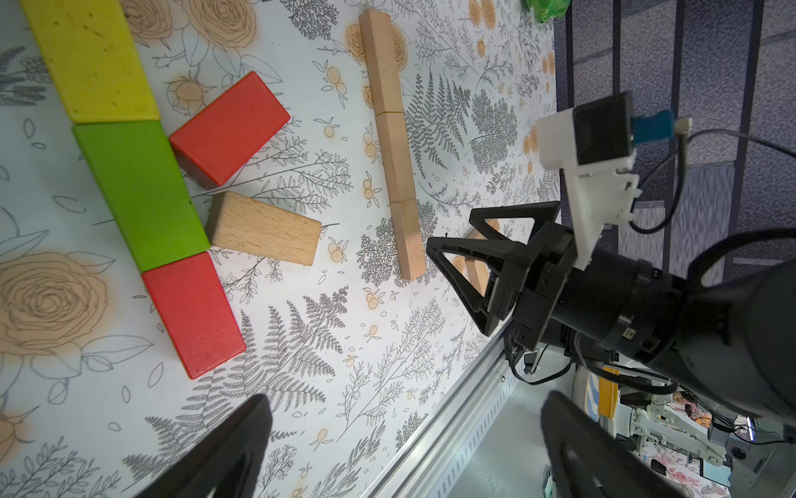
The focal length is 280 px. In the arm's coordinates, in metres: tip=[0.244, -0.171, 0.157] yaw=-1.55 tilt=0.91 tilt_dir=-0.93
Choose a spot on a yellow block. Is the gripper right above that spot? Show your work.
Yellow block: pixel (90, 57)
Spot straight below the gripper: (255, 326)
Gap right in the picture ≈ -0.074 m
Gap up in the picture ≈ 0.124 m
Picture right, in the arm's axes = (cos(yaw), sin(yaw)) = (cos(-1.55), sin(-1.55)) = (0.021, -1.000)
Picture up, in the arm's axes = (-sin(yaw), cos(yaw)) = (1.000, 0.021)
Move = gap right * picture right + gap up * picture up = -0.074 * (0.021, -1.000) + 0.124 * (1.000, 0.021) = (0.122, 0.077) m
New position = tip + move = (0.244, -0.171) + (0.122, 0.077) = (0.366, -0.094) m
Length of the move = sqrt(0.122^2 + 0.077^2) = 0.144 m
Lined up (within 0.02 m)? 0.144 >= 0.02, so no
